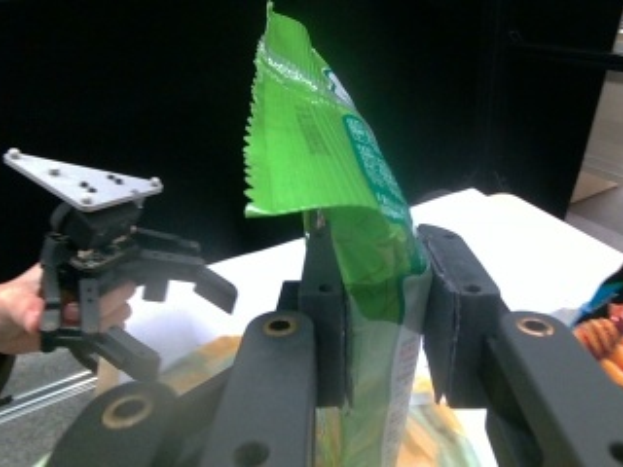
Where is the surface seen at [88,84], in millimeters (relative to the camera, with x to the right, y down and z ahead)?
(-563, -379, 1115)

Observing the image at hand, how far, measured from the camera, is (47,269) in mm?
297

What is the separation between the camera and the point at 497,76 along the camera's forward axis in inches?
52.93

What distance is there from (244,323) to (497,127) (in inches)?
51.26

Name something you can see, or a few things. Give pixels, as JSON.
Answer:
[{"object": "green snack packet", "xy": [351, 224]}]

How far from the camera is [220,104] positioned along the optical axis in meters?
1.240

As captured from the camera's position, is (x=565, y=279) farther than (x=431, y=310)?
Yes

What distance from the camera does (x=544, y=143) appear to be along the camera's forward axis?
50.77 inches

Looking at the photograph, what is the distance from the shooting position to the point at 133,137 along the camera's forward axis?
3.948 feet

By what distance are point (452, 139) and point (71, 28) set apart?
1.221m

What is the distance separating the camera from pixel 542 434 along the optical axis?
0.050 metres

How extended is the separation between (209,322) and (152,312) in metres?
0.076

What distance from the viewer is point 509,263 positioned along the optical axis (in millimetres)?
462

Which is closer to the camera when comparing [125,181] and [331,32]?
[125,181]

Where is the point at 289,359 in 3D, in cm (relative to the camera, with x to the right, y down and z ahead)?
(-0.3, 1.8, 6.3)

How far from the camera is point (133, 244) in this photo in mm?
345

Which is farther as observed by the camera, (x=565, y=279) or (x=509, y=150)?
(x=509, y=150)

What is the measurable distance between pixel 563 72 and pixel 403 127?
0.511 metres
